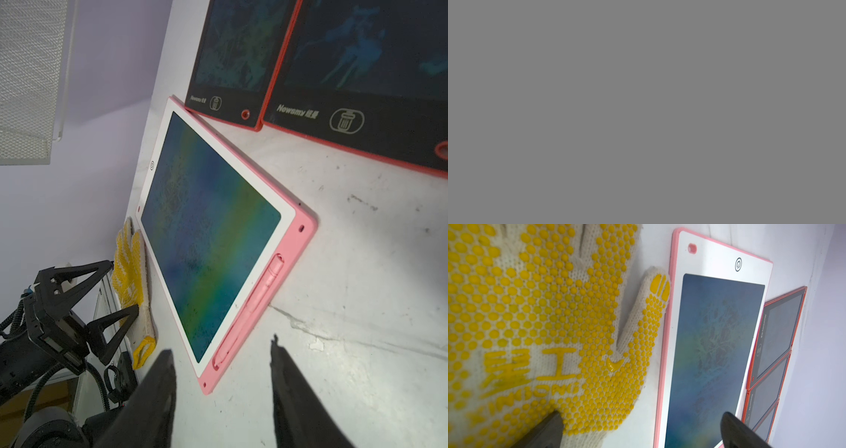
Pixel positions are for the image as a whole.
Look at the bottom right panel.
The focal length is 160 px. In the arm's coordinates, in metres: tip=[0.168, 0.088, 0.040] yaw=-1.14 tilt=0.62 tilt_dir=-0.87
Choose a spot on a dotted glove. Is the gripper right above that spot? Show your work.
Dotted glove: at (530, 301)
Spot straight below the gripper: (629, 401)
Gap right in the picture ≈ -0.045 m
Gap up in the picture ≈ 0.068 m
Picture right, in the arm's axes = (cos(yaw), sin(yaw)) = (cos(-1.14), sin(-1.14)) = (0.418, -0.909)
Picture up, in the arm's axes = (-sin(yaw), cos(yaw)) = (0.909, 0.418)
Move = gap right · picture right + gap up · picture up = -0.045 · (0.418, -0.909) + 0.068 · (0.909, 0.418) = (0.043, 0.069) m
New position = tip + move = (0.168, 0.088) + (0.043, 0.069) = (0.211, 0.157) m
Distance to move = √(0.043² + 0.069²) = 0.081 m
Lined up (within 0.02 m)? 0.081 ≥ 0.02, so no
